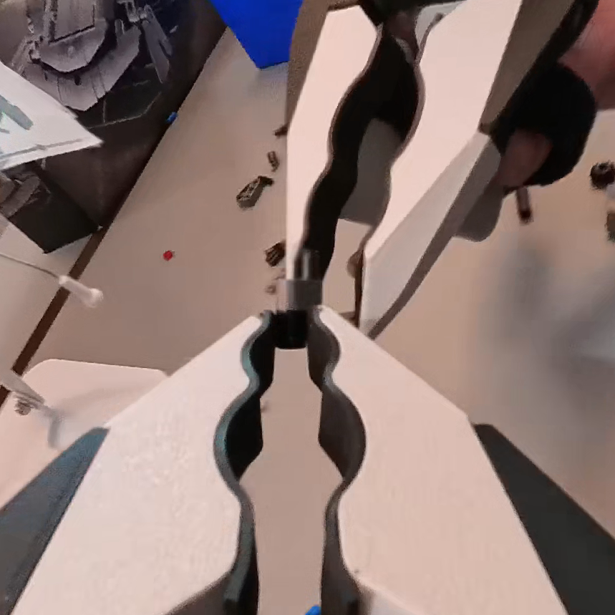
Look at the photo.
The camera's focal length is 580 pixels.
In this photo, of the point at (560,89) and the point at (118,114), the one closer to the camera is the point at (560,89).
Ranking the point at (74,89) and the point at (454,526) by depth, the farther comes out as the point at (74,89).
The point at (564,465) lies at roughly 25.3 centimeters from the camera.
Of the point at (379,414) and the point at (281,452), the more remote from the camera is the point at (281,452).
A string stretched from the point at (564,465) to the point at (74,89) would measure 49.0 centimeters.
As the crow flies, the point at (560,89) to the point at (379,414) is 13.8 centimeters.
